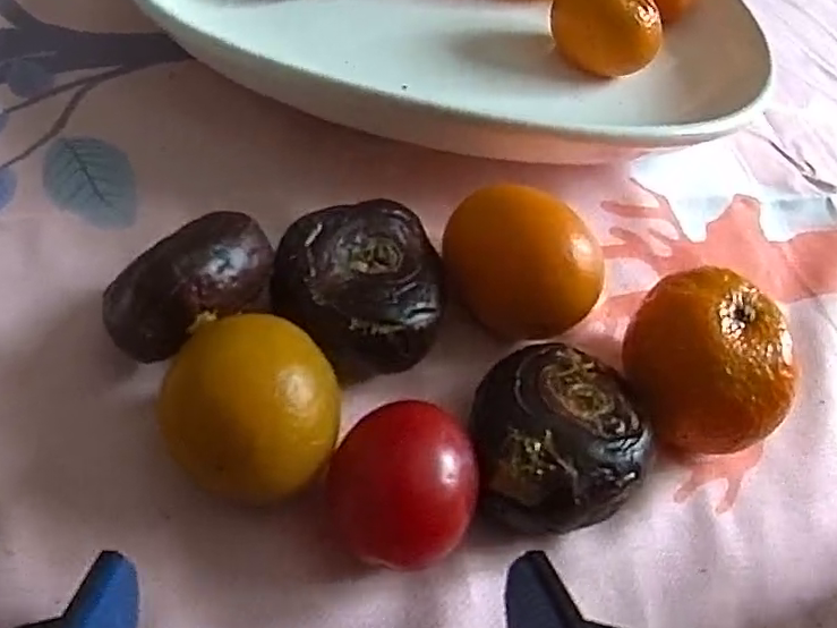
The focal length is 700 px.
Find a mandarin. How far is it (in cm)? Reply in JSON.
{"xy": [711, 359], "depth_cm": 13.3}
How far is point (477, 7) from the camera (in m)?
0.241
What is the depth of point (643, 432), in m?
0.136
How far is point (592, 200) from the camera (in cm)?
19.6
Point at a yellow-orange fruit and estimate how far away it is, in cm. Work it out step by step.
Location: (249, 410)
Edges: (221, 498), (281, 317)
Size in pixels = √((281 − 221)² + (498 − 317)²) = 191 px
True size ≈ 3.5 cm
Distance from the camera = focal length × true size / size in pixels = 700 × 3.5 / 191 = 12.8 cm
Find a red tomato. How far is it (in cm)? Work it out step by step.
Location: (402, 484)
Edges: (386, 567), (419, 400)
Size in pixels = √((419 − 386)² + (567 − 400)²) = 170 px
True size ≈ 3.2 cm
Distance from the camera = focal length × true size / size in pixels = 700 × 3.2 / 170 = 13.2 cm
